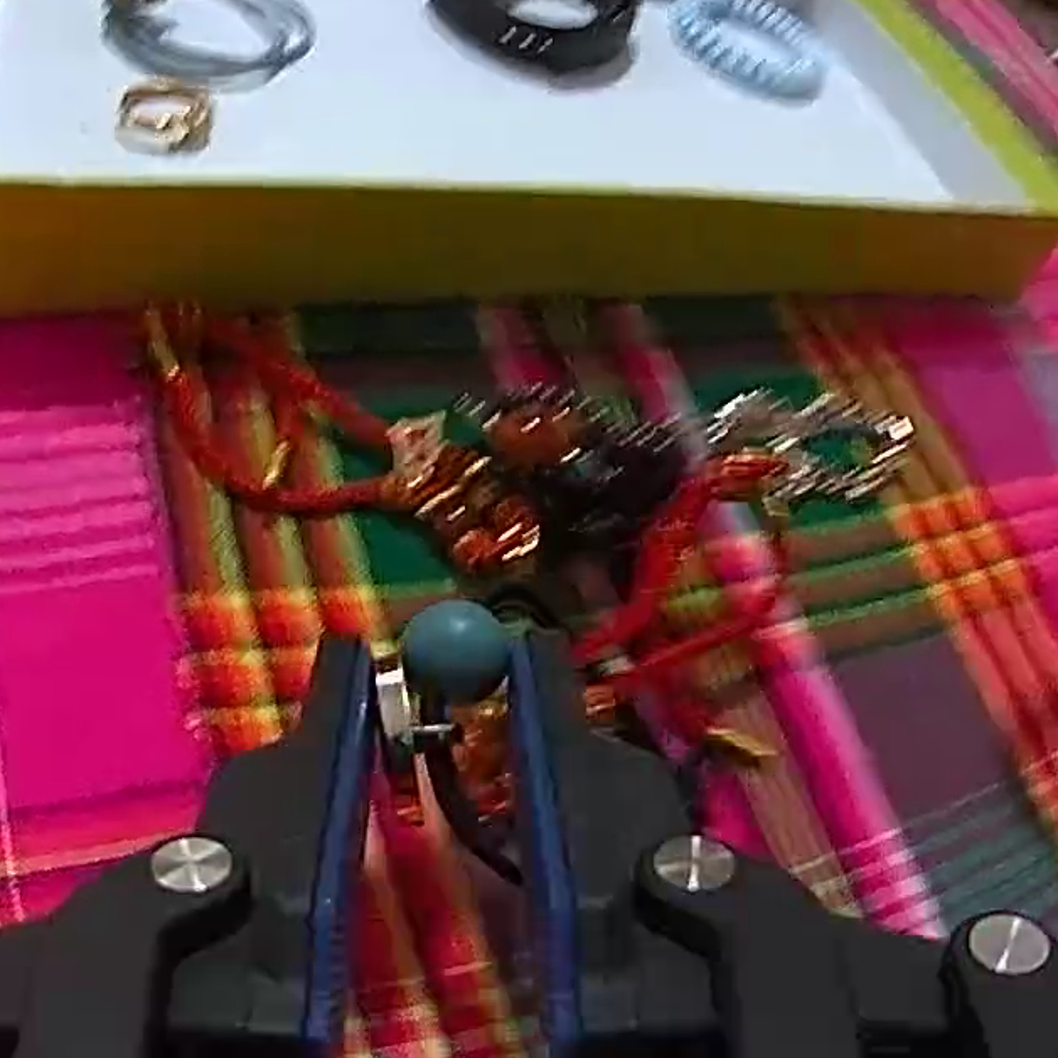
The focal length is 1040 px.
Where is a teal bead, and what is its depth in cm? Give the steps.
Position in the image: (455, 647)
Opposite edges: (400, 652), (509, 652)
Span in pixels = 509 - 400 = 109 px
Physical span ≈ 1.3 cm
Distance = focal length × physical span / span in pixels = 1040 × 1.3 / 109 = 12.4 cm
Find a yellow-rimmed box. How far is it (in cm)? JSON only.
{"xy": [605, 206], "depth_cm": 19.3}
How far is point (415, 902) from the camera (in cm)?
13.4
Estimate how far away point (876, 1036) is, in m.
0.062
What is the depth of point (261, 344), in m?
0.190
